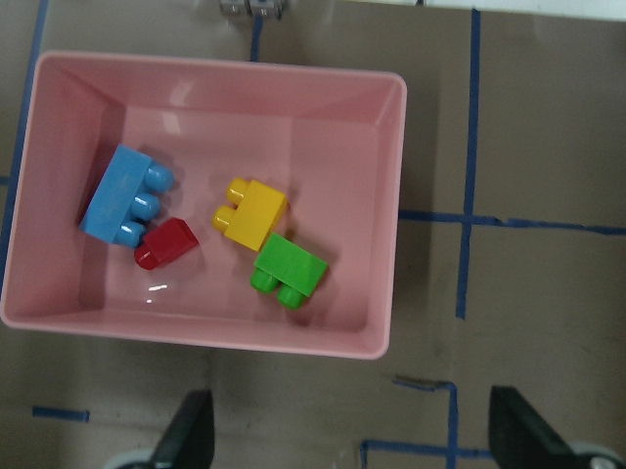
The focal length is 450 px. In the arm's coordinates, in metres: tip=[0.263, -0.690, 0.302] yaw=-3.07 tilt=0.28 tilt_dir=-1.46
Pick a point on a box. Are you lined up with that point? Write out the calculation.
Box: at (385, 194)
Going straight down, the gripper lands at: (336, 352)
Offset right in the image: about 0.049 m
Offset up in the image: about 0.137 m
Image right, in the arm's axes = (cos(yaw), sin(yaw)) = (cos(-3.07), sin(-3.07)) = (-0.997, -0.072)
Image up, in the arm's axes = (-sin(yaw), cos(yaw)) = (0.072, -0.997)
Move = offset right * image right + offset up * image up = 0.049 * (-0.997, -0.072) + 0.137 * (0.072, -0.997) = (-0.039, -0.140) m
Goal = tip + move = (0.263, -0.690) + (-0.039, -0.140) = (0.224, -0.830) m
Distance to move = sqrt((-0.039)^2 + (-0.140)^2) = 0.145 m
Lined up (within 0.02 m)? 0.145 >= 0.02, so no
